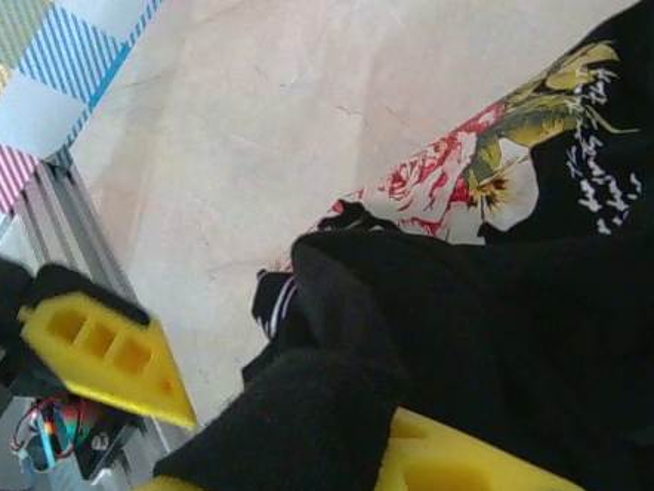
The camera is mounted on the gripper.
<question>At what distance from the camera does point (x=119, y=68) appear?
A: 647 millimeters
B: 1256 millimeters</question>
<answer>A</answer>
<question>From the camera, how far is point (x=156, y=346)?
A: 202 millimeters
B: 99 millimeters</question>
<answer>A</answer>
<question>I need to know: is point (x=508, y=203) nearer the camera than point (x=136, y=431) is?
A: No
B: Yes</question>
<answer>B</answer>
<question>What's the range from the camera to point (x=638, y=460)?
A: 56 millimeters
B: 103 millimeters
C: 188 millimeters
D: 31 millimeters</question>
<answer>C</answer>
<question>What's the distance to point (x=491, y=312) from the camera position?
A: 204 millimeters
B: 133 millimeters</question>
<answer>A</answer>
<question>How far into the scene is point (x=19, y=317), counting from the camera?
A: 117 millimeters
B: 186 millimeters
C: 74 millimeters
D: 47 millimeters</question>
<answer>B</answer>
<question>Tell me how far it is between point (x=156, y=346) and point (x=136, y=431).
A: 280 millimeters
B: 62 millimeters
C: 131 millimeters</question>
<answer>A</answer>
<question>Not the pixel distance, the real one: how far is point (x=19, y=317) from point (x=638, y=460)?
A: 498 millimeters
B: 318 millimeters
C: 203 millimeters</question>
<answer>C</answer>
